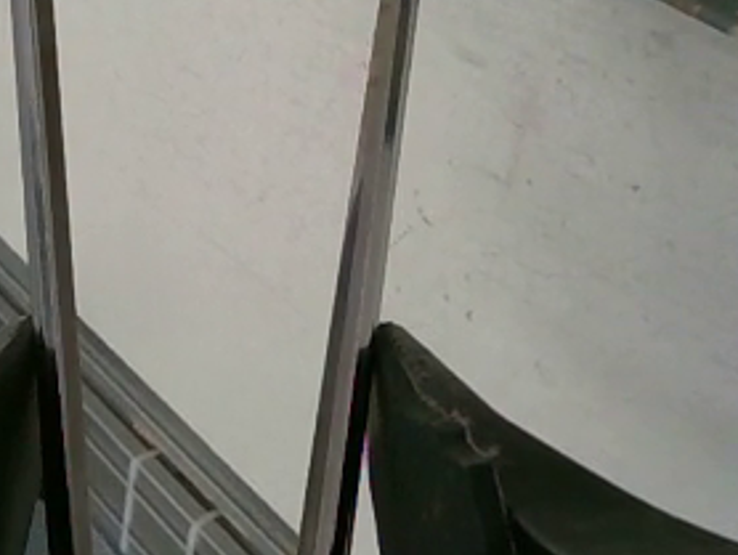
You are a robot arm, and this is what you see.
What's the range from the camera to the surface at (625, 96)? 27.3 centimeters
what is distance of the surface at (123, 410) to the camera 51.2 centimeters
closer to camera: the surface at (277, 120) or the surface at (736, 365)? The surface at (736, 365)
How much distance separates the camera from the surface at (322, 248)? 36.9 centimeters
Work out how far the surface at (412, 266) is from the camera's viewpoint. 34.0 centimeters
What is the distance between the camera and the surface at (357, 30)? 33.2 centimeters
